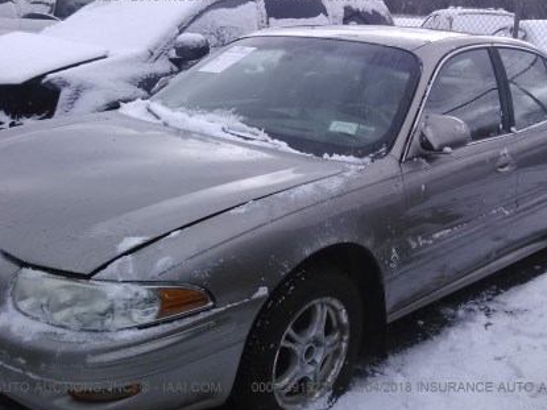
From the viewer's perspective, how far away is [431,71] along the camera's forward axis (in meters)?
3.47

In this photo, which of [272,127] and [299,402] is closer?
[299,402]

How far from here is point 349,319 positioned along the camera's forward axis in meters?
2.96

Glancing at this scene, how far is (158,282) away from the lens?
2180mm

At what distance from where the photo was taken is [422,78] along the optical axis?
3.41 meters

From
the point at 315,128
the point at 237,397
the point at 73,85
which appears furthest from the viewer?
the point at 73,85

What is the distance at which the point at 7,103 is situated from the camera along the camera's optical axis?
5013 mm

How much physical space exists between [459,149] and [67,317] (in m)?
2.16

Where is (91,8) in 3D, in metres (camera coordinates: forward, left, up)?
(6.94, 1.83, 1.98)

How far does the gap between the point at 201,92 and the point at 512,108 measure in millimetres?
1779

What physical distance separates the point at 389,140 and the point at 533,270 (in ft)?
7.12

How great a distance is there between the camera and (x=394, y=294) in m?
3.15

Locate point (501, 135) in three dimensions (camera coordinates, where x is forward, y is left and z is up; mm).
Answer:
(3863, -1249, 382)

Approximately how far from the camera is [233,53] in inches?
160

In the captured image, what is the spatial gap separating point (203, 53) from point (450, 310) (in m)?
2.82

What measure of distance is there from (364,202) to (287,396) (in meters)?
0.86

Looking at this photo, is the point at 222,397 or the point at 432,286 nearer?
the point at 222,397

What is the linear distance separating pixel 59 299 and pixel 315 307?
1.06m

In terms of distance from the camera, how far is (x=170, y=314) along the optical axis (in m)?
2.20

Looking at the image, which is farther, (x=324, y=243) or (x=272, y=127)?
(x=272, y=127)

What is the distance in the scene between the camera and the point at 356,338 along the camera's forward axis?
3.04 meters

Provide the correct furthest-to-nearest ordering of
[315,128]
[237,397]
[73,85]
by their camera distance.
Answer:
[73,85] → [315,128] → [237,397]

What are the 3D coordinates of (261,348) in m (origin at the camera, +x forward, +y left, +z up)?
(2.50, 0.04, -0.52)
